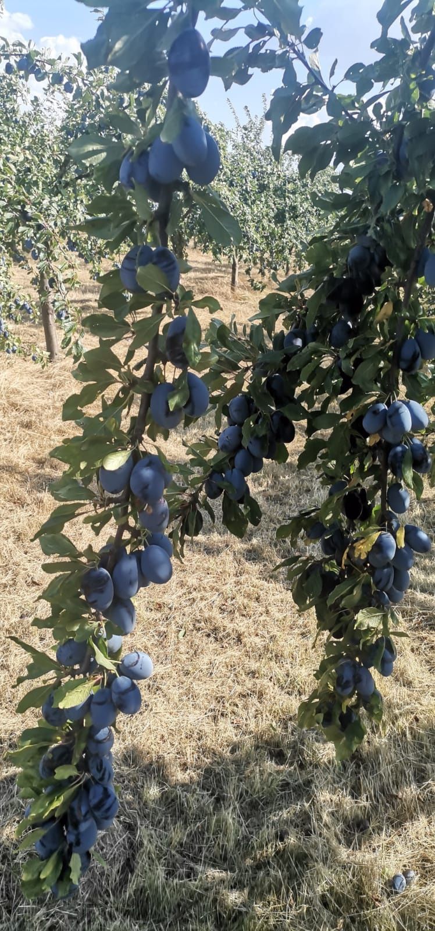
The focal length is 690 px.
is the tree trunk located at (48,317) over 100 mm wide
no
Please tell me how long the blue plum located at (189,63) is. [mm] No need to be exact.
43
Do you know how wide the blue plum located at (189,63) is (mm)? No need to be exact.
27
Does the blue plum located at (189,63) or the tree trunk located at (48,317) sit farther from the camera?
tree trunk
